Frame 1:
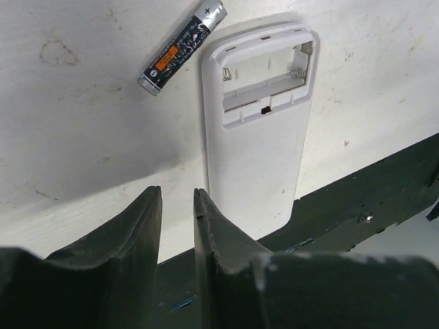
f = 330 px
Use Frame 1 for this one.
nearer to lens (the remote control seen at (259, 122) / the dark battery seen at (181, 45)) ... the dark battery
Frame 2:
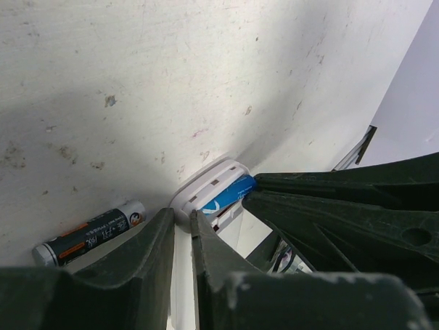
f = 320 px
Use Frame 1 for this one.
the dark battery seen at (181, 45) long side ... 4 cm
